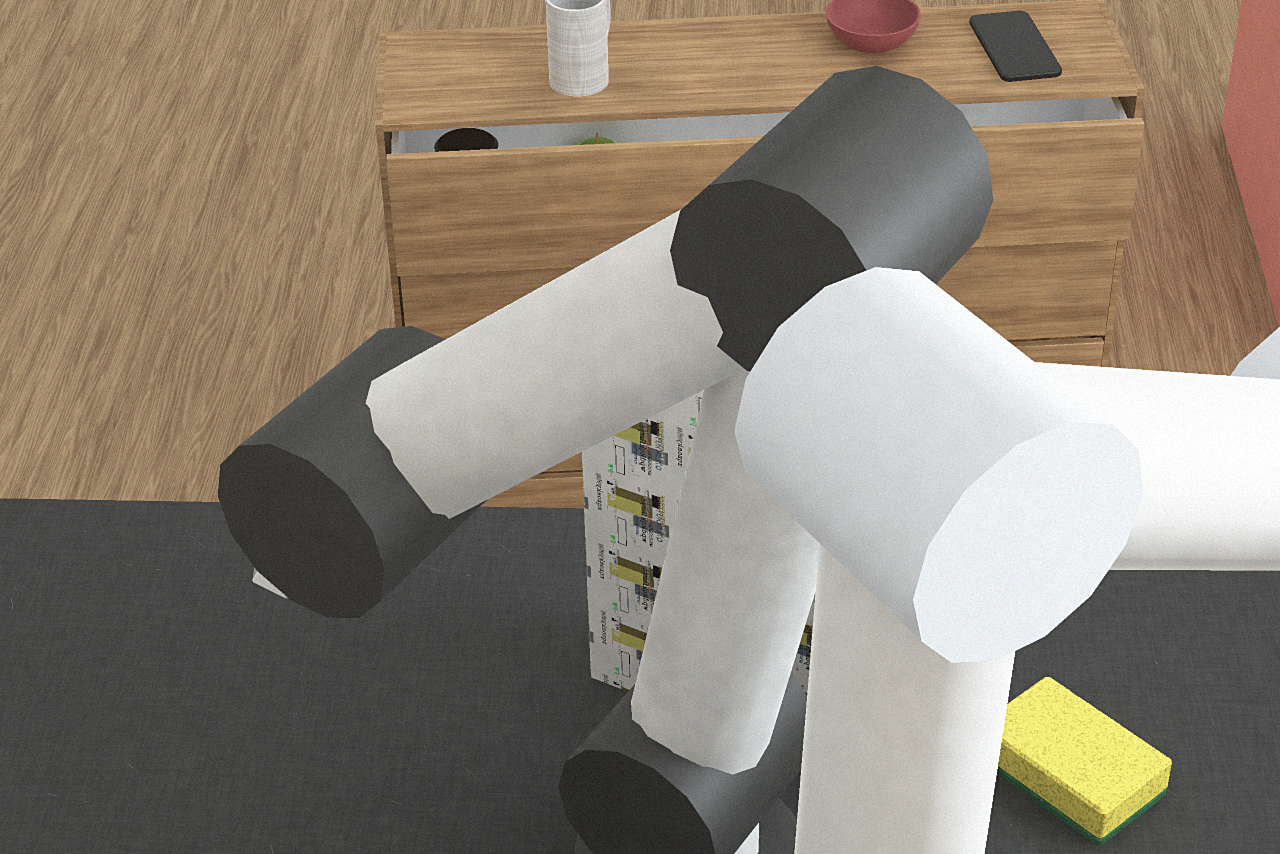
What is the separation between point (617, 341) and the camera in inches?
43.50

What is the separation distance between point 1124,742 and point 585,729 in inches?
13.74

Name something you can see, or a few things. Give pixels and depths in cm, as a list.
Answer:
- sponge (1079,761): 147.9 cm

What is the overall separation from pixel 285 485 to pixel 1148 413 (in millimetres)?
449

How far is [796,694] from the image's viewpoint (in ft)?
4.508

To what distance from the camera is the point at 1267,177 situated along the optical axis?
3536 mm

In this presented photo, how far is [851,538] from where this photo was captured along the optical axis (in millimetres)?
876

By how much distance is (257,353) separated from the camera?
3440 millimetres

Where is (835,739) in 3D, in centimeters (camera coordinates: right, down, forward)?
(8.0, 12.9, 96.7)

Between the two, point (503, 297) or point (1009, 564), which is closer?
point (1009, 564)

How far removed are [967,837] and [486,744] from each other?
0.599 metres

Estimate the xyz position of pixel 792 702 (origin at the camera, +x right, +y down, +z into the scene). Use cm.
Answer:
(8.9, 16.1, 137.0)

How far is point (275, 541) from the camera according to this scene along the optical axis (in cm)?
120.0

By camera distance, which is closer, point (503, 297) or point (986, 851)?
point (986, 851)

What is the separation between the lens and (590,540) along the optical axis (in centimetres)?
151.0

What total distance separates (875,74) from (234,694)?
70.8cm

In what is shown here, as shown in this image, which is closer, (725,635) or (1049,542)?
(1049,542)

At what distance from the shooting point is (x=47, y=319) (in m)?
3.516
